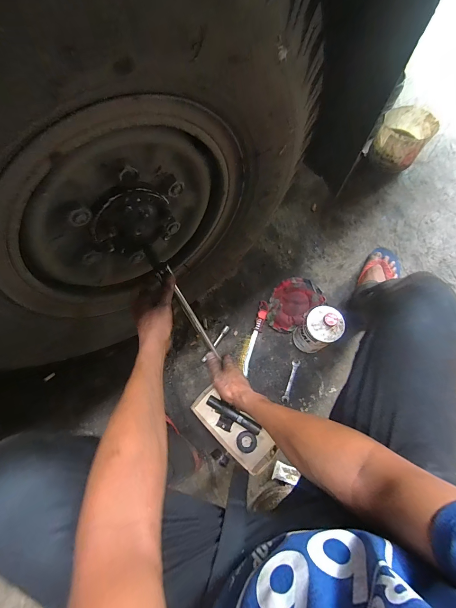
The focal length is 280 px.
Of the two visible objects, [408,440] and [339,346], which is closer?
[408,440]

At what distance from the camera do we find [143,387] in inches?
14.38

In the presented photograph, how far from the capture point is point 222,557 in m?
0.344

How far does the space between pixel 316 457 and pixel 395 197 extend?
36.95 inches

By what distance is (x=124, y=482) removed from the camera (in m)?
0.278

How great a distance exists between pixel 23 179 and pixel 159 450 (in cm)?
33.7

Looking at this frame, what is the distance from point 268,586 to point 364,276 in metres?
0.751

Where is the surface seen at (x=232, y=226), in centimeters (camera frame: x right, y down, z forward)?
(0.9, -16.5, 59.4)

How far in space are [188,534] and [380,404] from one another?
305mm

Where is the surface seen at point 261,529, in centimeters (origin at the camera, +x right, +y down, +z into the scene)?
(4.7, 31.0, 38.3)

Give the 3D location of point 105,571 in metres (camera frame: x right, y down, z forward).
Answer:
(-0.096, 0.209, 0.218)

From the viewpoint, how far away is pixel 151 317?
458mm

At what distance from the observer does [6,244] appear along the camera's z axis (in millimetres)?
346

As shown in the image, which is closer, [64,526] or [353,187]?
[64,526]

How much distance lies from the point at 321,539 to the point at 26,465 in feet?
1.040

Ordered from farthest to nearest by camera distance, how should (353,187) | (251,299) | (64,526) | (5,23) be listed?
(353,187)
(251,299)
(64,526)
(5,23)

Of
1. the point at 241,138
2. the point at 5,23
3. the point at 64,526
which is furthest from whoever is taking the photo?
the point at 241,138

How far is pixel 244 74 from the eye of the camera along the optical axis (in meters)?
0.319

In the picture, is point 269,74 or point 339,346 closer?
point 269,74

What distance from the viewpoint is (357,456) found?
0.340 meters

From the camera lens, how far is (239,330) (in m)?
0.821

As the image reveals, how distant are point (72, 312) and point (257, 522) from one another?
0.447 metres

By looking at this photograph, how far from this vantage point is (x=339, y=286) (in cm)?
86.0
